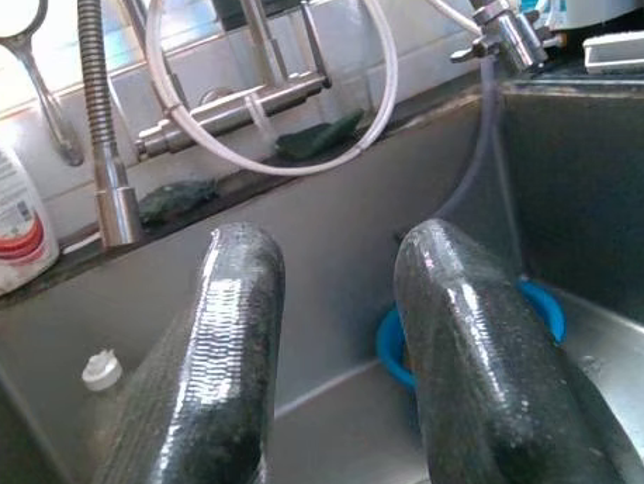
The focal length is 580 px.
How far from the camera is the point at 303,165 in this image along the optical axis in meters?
0.494

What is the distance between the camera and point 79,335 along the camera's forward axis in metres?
0.457

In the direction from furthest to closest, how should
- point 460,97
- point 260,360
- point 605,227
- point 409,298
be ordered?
point 460,97 > point 605,227 > point 409,298 > point 260,360

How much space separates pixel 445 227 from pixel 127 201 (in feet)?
0.839

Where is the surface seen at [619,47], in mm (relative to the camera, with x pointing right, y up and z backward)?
(239, 157, -449)

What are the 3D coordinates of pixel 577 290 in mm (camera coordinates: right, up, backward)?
(252, -47, -563)

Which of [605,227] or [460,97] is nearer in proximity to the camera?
[605,227]

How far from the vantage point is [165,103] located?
0.453 meters

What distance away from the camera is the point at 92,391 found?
0.421 metres

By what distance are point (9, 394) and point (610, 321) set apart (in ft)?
1.724

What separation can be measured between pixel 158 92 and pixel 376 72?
22.1cm

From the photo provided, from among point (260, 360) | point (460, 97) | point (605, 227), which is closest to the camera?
point (260, 360)

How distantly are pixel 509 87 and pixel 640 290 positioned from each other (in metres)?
0.215

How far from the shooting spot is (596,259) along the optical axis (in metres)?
0.522

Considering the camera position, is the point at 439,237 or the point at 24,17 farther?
the point at 24,17

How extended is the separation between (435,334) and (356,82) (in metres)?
0.502

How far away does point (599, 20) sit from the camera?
49.8 cm

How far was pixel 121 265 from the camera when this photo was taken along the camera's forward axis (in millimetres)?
460

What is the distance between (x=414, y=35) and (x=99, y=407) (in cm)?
45.9

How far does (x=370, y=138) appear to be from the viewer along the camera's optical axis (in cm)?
51.3

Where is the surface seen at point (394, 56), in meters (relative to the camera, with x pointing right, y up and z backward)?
(0.071, 0.182, -0.545)

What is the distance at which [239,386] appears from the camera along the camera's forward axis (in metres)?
0.061

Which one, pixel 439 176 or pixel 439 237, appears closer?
pixel 439 237
